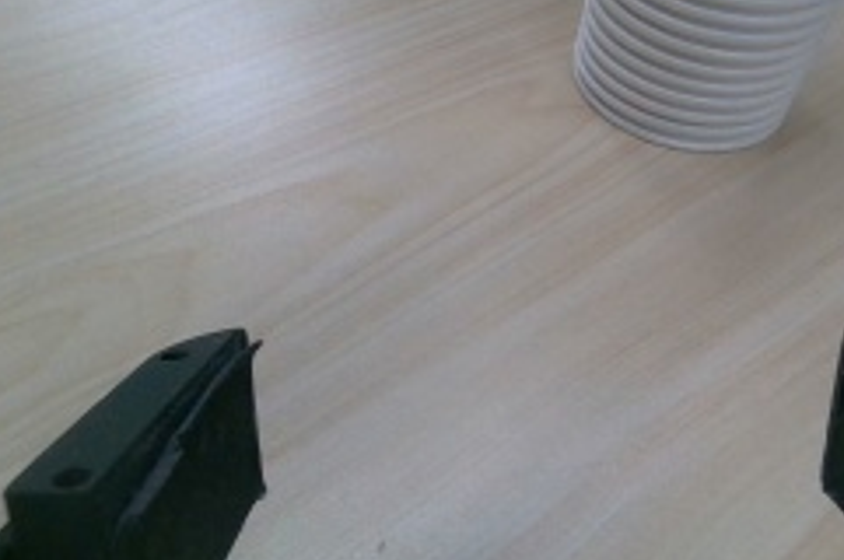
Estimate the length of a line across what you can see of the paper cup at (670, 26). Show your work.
Actual span ≈ 6.8 cm
Edge pixels: (583, 26), (824, 26)
Span in pixels = 824 - 583 = 241 px
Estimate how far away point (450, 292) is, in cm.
19.5
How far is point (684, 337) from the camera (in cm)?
19.3
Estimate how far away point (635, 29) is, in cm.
21.5
